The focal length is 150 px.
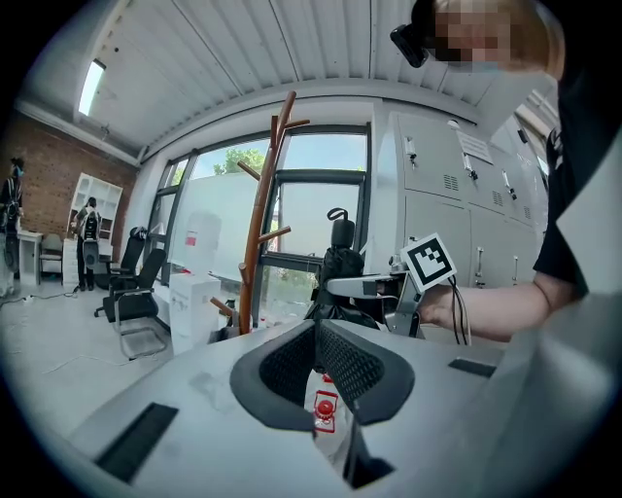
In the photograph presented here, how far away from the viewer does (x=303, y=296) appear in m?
1.419

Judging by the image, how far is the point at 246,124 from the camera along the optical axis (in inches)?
54.33

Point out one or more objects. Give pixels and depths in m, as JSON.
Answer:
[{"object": "umbrella", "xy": [339, 265], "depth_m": 0.231}, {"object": "wooden pole", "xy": [258, 243], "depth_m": 0.369}]

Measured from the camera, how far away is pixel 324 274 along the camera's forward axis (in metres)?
0.240

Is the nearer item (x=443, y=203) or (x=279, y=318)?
(x=443, y=203)

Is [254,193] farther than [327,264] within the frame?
Yes

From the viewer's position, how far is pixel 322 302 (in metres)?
0.234

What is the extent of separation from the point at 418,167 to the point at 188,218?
2.502 metres

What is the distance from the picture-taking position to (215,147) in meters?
1.717

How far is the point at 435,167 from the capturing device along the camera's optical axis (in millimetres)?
442

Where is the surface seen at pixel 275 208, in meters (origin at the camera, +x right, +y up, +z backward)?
(-0.389, 0.414, -1.455)

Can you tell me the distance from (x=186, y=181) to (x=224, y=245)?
1455 mm

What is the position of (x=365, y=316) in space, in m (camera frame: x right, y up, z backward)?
(0.083, -0.107, -0.213)

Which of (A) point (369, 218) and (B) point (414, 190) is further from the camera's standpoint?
(A) point (369, 218)

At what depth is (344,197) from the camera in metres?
1.325

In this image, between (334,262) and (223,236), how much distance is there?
66.26 inches

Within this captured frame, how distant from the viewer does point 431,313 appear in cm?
18.1

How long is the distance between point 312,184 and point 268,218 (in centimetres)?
54.8
